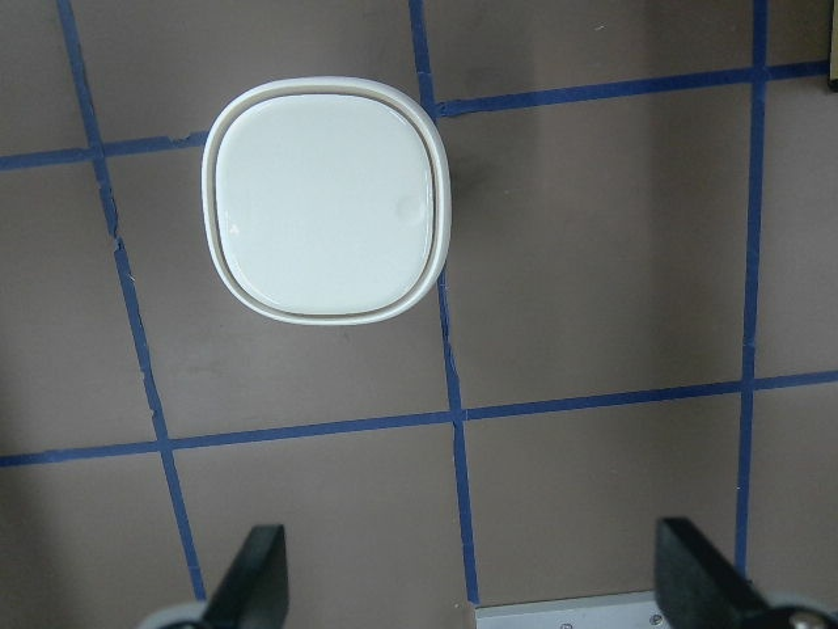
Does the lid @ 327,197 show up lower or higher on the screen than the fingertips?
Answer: higher
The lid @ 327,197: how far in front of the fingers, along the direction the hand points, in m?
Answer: 0.166 m
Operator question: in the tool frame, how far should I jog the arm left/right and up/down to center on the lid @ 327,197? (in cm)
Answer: left 6.2 cm, then up 10.5 cm
